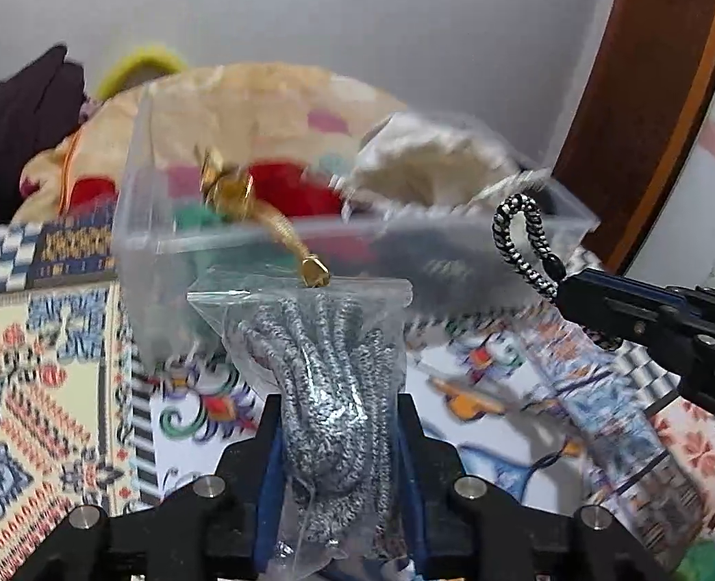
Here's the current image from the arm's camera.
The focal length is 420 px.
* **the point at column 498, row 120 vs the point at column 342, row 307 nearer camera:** the point at column 342, row 307
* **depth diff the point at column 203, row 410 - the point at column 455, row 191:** -48 millimeters
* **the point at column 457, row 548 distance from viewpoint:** 64 millimeters
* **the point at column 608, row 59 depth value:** 1717 millimeters
